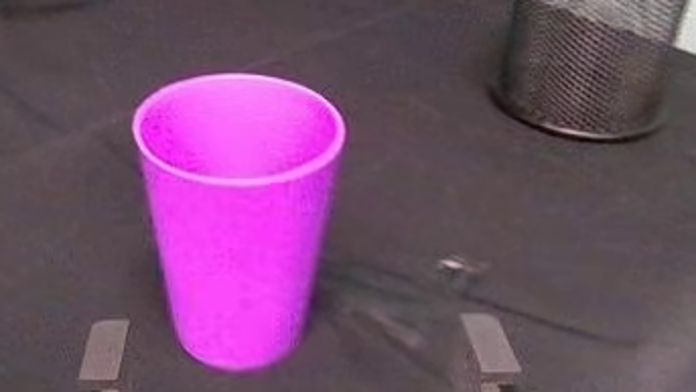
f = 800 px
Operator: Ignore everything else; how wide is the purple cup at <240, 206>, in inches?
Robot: 2.1 inches
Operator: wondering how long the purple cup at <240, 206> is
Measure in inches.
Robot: 3.7 inches
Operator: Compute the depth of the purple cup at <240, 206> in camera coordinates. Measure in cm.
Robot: 21.7 centimeters
